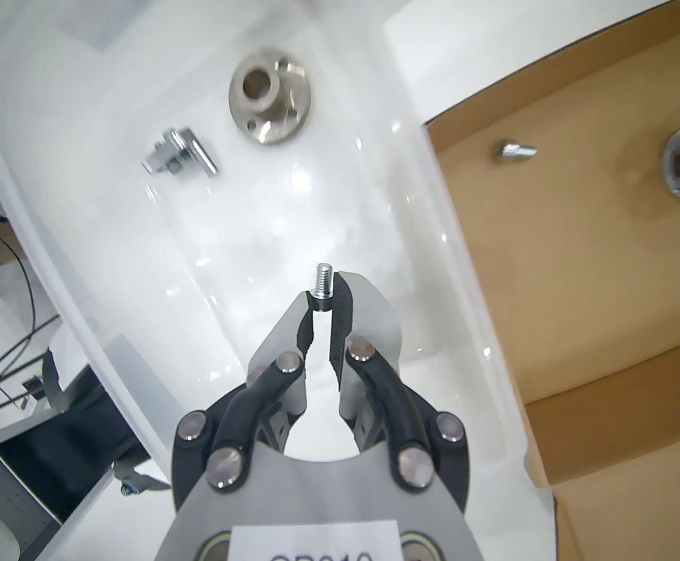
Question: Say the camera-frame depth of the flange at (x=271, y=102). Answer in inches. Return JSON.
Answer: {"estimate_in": 6.3}

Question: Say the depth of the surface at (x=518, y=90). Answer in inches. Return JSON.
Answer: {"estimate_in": 4.5}

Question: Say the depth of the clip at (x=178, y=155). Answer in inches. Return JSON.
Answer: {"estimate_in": 7.3}

